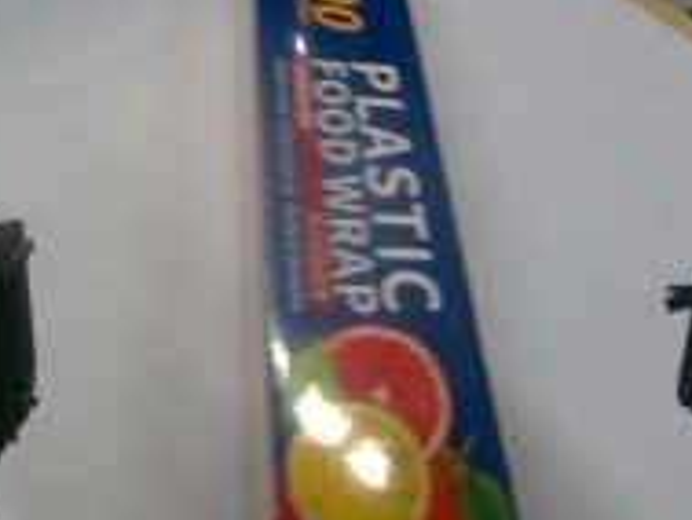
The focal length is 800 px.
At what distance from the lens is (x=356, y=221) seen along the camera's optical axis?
0.203 meters

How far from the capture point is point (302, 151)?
0.212 metres

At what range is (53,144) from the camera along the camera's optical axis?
0.854 feet

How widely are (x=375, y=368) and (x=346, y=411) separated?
0.013 m

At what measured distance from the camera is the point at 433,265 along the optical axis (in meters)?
0.200

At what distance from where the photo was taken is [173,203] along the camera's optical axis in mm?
258

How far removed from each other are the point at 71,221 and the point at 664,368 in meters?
0.194

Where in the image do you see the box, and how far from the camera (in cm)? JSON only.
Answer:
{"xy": [364, 342], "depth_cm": 18.3}

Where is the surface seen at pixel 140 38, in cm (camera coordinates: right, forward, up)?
(-7.9, 29.6, 8.5)

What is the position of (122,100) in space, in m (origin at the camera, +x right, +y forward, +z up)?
(-0.080, 0.277, 0.057)

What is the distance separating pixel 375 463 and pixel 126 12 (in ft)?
0.701

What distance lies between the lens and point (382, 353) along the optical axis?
0.182 metres

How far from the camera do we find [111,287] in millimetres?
236

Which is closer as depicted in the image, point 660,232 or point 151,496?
point 151,496

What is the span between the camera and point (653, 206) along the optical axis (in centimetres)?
30.1

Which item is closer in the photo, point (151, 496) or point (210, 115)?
point (151, 496)

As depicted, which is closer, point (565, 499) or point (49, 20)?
point (565, 499)

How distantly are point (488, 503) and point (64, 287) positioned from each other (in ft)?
0.451
